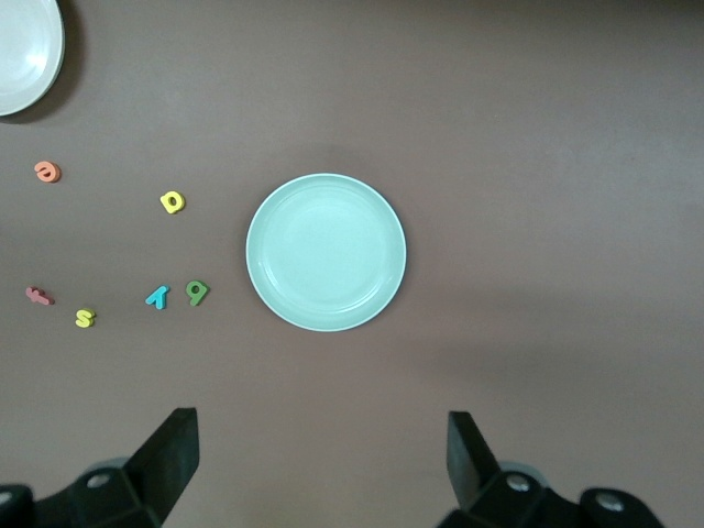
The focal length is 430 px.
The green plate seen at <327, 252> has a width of 199 millimeters.
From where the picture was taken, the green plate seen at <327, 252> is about 550 millimeters away.
